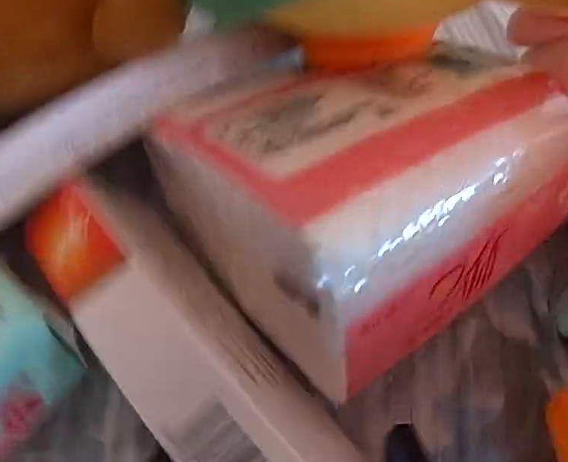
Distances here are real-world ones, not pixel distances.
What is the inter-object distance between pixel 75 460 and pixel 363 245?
0.097 meters

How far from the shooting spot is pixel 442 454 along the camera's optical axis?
12.0 centimetres

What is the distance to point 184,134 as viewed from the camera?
110 mm

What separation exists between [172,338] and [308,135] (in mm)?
53

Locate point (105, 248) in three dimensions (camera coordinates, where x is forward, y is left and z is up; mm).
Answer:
(103, 41, -3)

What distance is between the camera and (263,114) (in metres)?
0.112

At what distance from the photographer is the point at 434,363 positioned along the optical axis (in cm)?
13.5

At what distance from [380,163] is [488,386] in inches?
3.40

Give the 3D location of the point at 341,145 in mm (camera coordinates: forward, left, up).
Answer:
(98, -12, 18)

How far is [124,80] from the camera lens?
11.5 cm

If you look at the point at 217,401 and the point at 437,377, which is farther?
the point at 437,377

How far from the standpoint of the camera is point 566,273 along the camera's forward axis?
148mm

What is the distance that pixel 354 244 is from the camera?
0.082 meters

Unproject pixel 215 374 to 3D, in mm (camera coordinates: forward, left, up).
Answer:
(90, 14, -29)

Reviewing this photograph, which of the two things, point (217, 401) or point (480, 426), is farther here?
point (480, 426)

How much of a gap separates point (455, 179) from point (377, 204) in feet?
0.063

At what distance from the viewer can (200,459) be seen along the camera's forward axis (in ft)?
0.281

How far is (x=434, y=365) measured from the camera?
0.443 ft

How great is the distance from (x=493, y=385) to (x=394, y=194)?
0.277ft

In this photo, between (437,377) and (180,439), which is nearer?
(180,439)

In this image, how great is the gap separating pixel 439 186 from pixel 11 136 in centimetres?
10.0
